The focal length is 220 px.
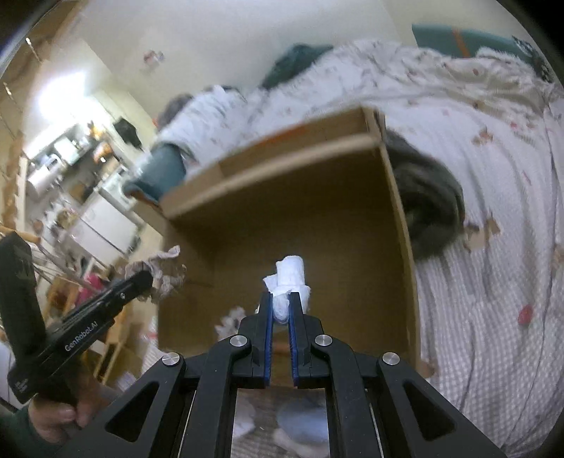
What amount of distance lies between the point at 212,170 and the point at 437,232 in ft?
1.264

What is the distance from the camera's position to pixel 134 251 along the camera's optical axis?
2211mm

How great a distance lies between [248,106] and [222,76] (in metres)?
0.624

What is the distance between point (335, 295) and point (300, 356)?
0.574ft

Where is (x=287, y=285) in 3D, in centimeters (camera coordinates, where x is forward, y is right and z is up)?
(15.0, 0.5, -2.9)

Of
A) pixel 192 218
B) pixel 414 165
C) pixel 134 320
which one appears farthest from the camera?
pixel 134 320

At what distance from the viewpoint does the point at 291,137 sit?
1.112 feet

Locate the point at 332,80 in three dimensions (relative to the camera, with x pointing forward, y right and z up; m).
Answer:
(0.795, 0.250, 0.784)

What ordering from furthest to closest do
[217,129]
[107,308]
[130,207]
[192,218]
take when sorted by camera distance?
[130,207]
[217,129]
[192,218]
[107,308]

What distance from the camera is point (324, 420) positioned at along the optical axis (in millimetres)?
128

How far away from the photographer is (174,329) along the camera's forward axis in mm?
254

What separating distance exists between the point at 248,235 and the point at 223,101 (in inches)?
43.98

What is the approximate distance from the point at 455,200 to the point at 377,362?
219 millimetres

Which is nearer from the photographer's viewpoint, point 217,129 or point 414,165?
point 414,165

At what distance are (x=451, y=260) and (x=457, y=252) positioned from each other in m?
0.013

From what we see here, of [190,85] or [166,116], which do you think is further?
[190,85]

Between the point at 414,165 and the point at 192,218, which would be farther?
the point at 192,218

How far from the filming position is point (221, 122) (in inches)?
35.47

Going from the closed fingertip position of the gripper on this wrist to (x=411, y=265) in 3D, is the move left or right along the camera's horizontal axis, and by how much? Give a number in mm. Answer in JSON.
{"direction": "right", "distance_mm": 84}

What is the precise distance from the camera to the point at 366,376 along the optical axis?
0.063 metres

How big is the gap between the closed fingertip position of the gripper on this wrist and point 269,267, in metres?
0.166

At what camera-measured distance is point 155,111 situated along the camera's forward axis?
1348 millimetres

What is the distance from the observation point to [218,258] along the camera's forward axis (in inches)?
13.70

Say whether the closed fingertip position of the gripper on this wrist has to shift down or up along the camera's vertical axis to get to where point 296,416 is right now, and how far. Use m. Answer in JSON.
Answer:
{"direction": "down", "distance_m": 0.108}

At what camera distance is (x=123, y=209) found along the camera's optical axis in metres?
2.279

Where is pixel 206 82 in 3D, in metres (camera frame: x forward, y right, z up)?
(1.218, -0.556, 1.205)

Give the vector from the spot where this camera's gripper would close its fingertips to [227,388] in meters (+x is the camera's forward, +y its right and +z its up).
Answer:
(-0.075, -0.017, -0.008)
